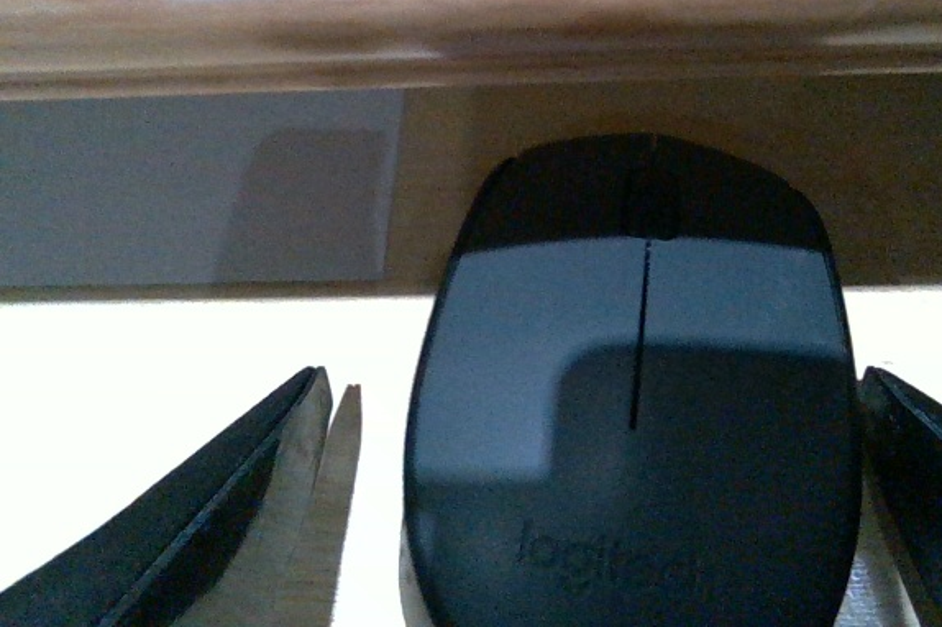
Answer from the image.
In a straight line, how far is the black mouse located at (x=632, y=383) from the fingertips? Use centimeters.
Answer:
1.8 centimeters
